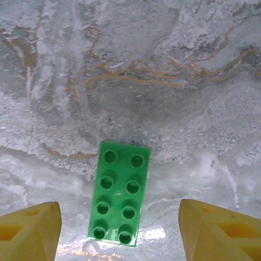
Check whether the width of the green eight-stud brick at pixel x=118, y=191 is under 17 millimeters.
=> No.
How far does the green eight-stud brick at pixel x=118, y=191 extend at its longest? Use mm. Roughly is fine.
=> Roughly 63 millimeters.
How far does the camera sit from the green eight-stud brick at pixel x=118, y=191? Use mm. Roughly is fine.
=> Roughly 131 millimeters.
